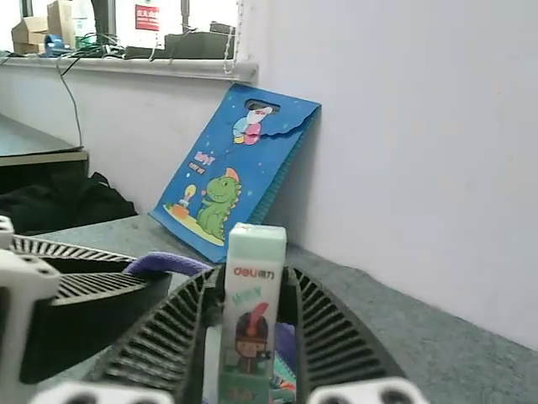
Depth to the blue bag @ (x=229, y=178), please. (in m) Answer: The blue bag @ (x=229, y=178) lies at roughly 0.571 m from the camera.
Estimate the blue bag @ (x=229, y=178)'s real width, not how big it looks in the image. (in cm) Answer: For the blue bag @ (x=229, y=178), the width is 26.7 cm.
